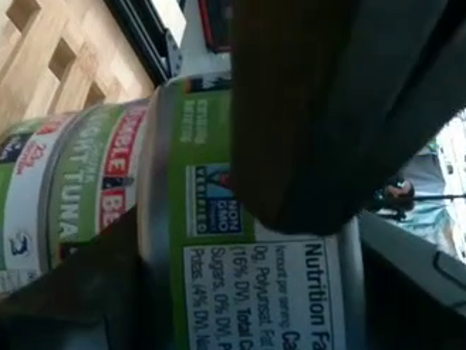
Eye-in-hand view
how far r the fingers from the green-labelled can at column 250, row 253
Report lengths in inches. 1.4 inches.
